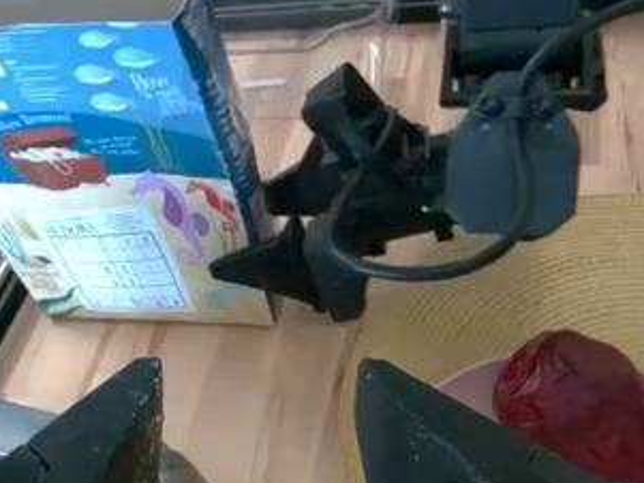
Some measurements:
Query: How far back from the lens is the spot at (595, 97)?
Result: 41.5 cm
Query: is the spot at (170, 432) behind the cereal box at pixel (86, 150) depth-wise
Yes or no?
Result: Yes
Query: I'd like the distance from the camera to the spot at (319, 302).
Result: 43.2 cm
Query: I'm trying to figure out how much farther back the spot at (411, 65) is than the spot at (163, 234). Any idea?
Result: 27.2 cm
